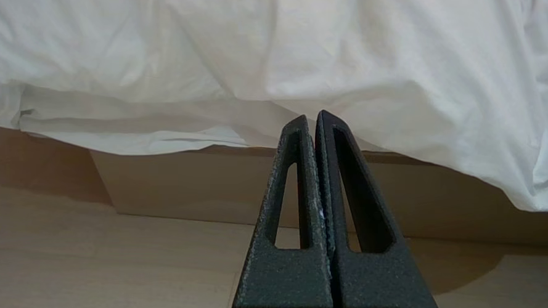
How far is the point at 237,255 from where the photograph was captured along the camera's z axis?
881 millimetres

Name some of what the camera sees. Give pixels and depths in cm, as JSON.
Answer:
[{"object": "plinth", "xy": [178, 189], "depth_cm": 89.5}]

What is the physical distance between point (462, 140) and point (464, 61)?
0.291 feet

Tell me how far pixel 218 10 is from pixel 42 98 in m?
0.402

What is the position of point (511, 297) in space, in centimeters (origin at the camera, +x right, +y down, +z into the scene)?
(46.2, 27.8, 76.9)

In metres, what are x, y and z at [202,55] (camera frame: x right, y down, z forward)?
(-0.099, -0.140, 0.560)

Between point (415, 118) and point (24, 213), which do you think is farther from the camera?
point (24, 213)

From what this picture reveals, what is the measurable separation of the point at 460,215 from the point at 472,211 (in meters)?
0.025

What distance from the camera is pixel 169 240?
0.924 metres

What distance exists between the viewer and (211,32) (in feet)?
1.734

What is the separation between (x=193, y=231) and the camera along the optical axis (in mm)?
938

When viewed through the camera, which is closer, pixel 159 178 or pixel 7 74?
pixel 7 74

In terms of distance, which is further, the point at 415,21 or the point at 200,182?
the point at 200,182

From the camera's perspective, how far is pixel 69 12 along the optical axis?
0.551m

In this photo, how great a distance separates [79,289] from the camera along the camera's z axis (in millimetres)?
857

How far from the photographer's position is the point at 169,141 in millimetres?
690

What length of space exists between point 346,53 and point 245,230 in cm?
55.0

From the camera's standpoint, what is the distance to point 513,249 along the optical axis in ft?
2.757
